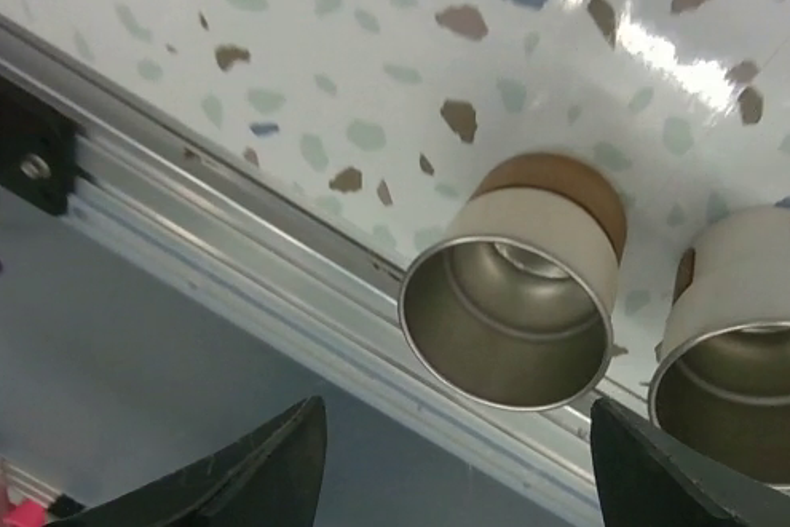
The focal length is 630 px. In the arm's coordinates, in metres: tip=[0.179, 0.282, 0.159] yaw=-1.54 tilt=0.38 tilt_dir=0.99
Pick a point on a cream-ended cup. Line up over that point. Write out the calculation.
Cream-ended cup: at (505, 309)
Spot straight below the gripper: (573, 171)
Error right in the picture ≈ -0.019 m
Error up in the picture ≈ -0.053 m
Picture right, in the arm's axes = (cos(yaw), sin(yaw)) = (cos(-1.54), sin(-1.54)) = (0.031, -1.000)
Picture up, in the arm's axes = (-sin(yaw), cos(yaw)) = (1.000, 0.031)
Move = error right × picture right + error up × picture up = -0.019 × (0.031, -1.000) + (-0.053) × (1.000, 0.031) = (-0.054, 0.017) m
Target = tip + move = (0.179, 0.282) + (-0.054, 0.017) = (0.125, 0.299) m
Distance to move = √((-0.054)² + 0.017²) = 0.057 m
Lined up before the move (within 0.02 m)? 0.057 ≥ 0.02, so no
